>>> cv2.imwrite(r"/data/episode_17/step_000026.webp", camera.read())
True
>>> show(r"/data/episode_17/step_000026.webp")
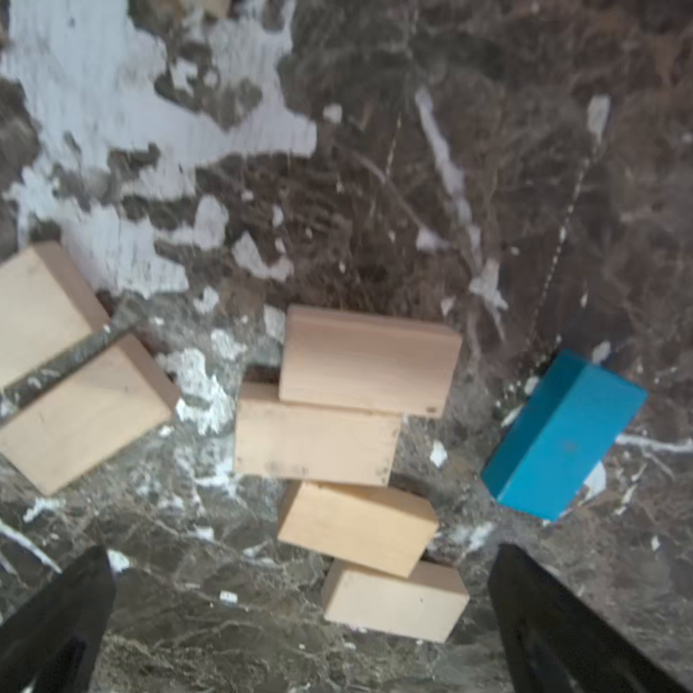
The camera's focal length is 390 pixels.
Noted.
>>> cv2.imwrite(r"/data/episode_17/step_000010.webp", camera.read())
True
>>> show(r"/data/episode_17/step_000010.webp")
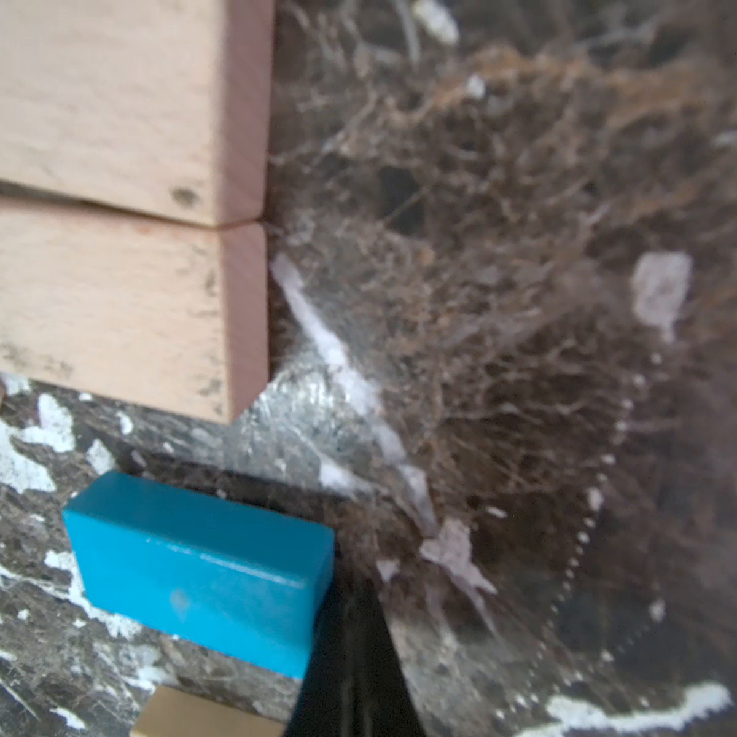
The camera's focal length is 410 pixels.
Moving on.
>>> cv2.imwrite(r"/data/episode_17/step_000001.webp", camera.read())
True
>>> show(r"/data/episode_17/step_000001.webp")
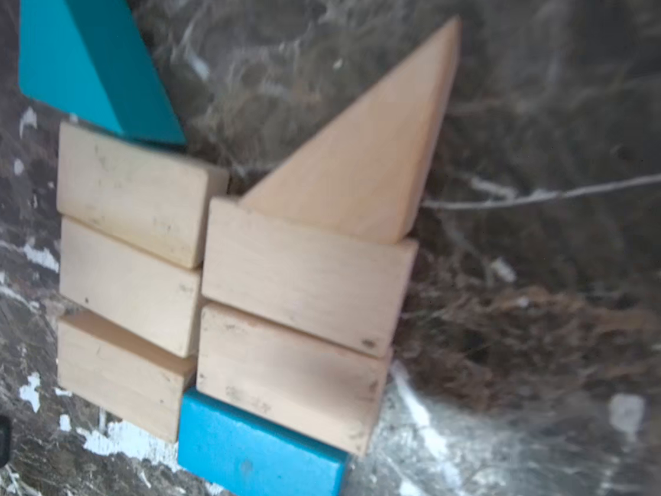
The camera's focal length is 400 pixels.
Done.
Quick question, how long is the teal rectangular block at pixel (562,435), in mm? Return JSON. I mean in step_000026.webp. {"value_mm": 60}
